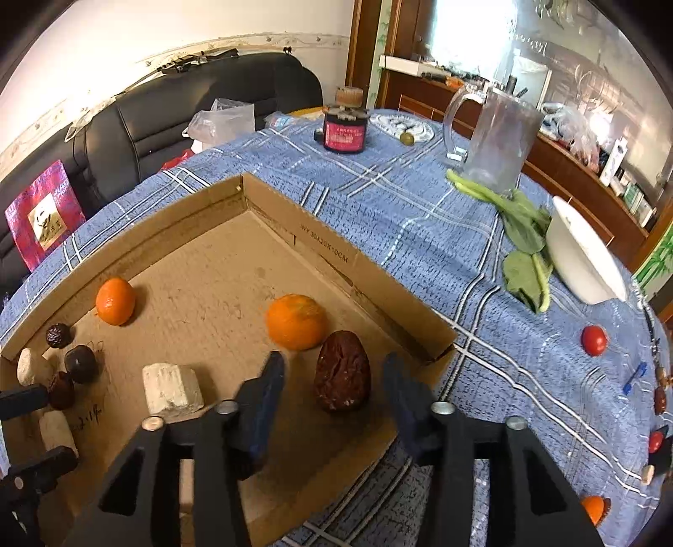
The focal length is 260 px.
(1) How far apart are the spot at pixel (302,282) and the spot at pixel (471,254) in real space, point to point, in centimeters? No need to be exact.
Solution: 15 cm
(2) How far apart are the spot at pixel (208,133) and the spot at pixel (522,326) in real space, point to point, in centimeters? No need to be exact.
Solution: 74 cm
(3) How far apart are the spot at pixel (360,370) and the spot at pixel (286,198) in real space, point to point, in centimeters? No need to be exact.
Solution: 12 cm
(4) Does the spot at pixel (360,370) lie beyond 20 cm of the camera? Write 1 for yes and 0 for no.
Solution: 0
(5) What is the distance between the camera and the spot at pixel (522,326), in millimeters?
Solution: 166 mm
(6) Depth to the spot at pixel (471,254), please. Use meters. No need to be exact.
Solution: 0.20 m
